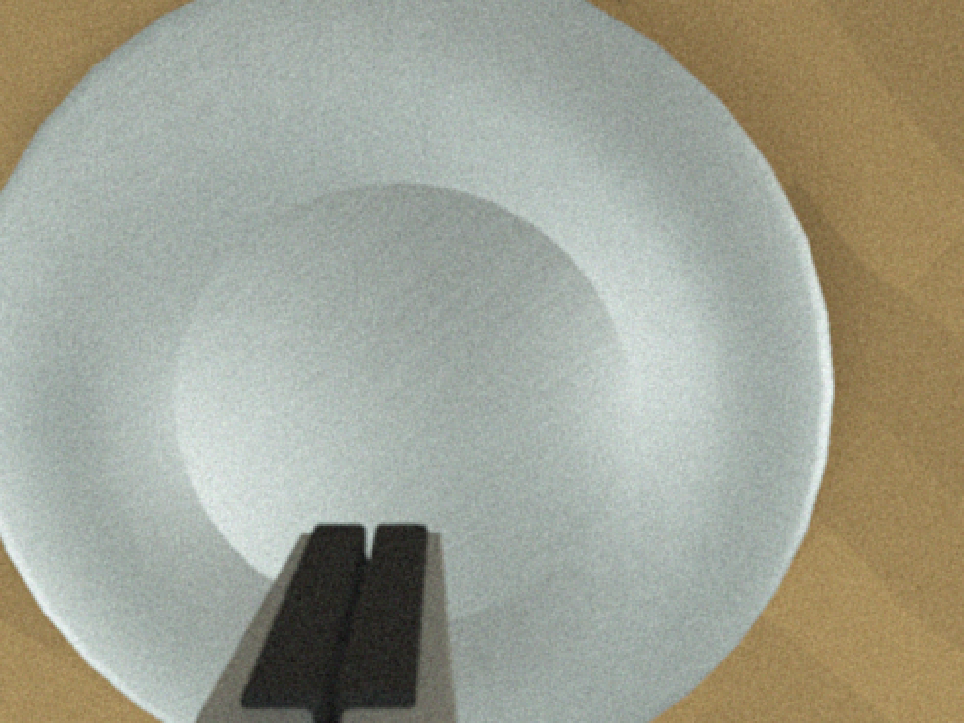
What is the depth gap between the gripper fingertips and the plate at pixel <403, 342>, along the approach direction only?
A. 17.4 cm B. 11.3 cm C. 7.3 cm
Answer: B
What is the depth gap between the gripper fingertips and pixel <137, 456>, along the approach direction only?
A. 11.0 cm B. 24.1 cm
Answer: A
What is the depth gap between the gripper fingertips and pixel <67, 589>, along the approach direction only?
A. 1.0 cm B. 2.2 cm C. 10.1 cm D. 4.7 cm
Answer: C
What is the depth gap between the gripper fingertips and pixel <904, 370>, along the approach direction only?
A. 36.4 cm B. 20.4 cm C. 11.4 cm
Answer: C
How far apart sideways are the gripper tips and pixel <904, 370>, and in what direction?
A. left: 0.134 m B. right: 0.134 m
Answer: B
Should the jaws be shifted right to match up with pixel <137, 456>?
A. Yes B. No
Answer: B
